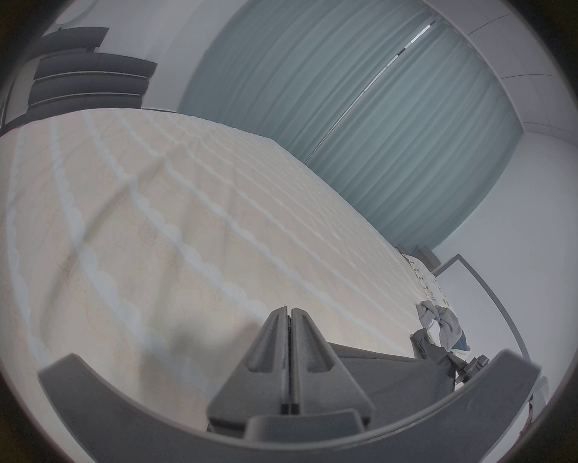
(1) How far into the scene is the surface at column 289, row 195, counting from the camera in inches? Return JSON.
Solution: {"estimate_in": 15.9}
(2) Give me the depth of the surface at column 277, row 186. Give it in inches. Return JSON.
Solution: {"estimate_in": 15.6}
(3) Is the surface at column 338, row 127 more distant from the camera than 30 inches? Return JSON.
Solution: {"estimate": true}
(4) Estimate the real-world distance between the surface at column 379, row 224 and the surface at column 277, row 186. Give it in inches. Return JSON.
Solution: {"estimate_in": 56.0}
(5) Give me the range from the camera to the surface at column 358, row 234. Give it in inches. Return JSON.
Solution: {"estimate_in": 23.6}
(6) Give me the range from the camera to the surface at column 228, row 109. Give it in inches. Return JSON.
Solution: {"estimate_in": 51.4}
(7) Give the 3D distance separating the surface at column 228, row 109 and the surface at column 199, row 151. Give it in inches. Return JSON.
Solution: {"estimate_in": 61.6}
